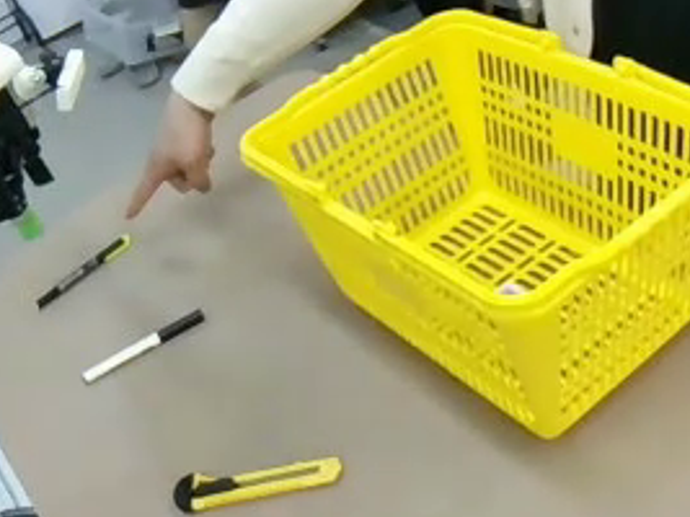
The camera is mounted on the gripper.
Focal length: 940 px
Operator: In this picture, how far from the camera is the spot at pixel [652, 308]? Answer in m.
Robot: 0.667 meters
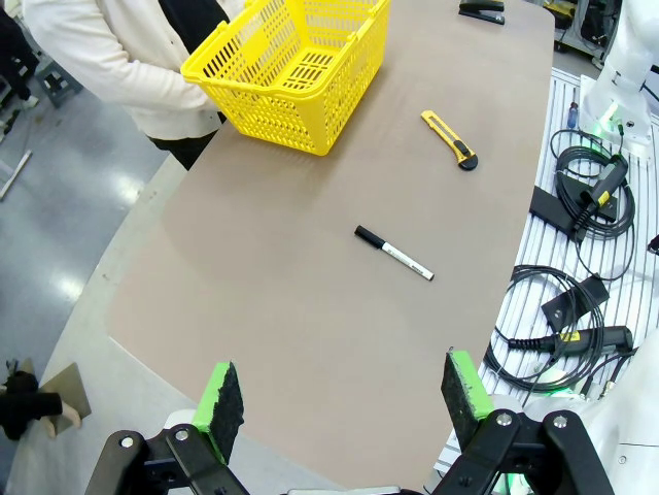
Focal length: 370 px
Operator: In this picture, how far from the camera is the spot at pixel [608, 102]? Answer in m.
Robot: 0.669 meters
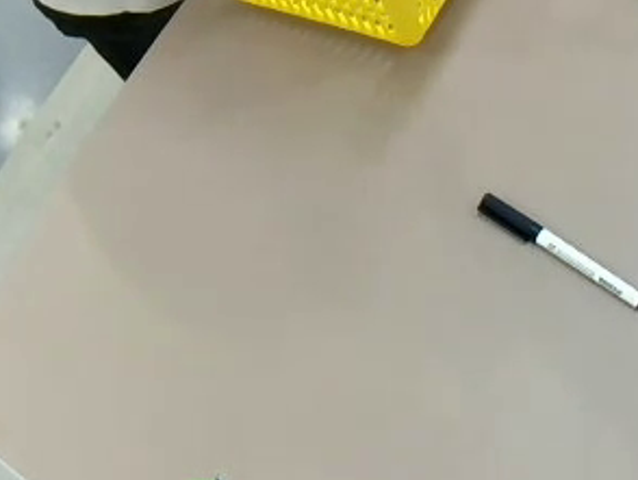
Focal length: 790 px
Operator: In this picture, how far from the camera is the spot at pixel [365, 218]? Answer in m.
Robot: 0.583 meters
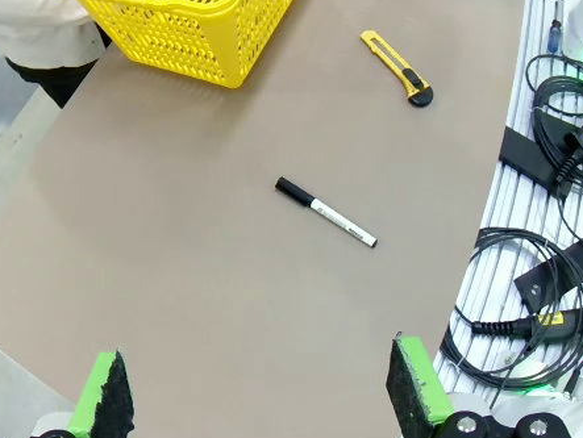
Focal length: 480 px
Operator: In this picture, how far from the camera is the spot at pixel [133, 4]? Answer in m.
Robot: 0.460 meters
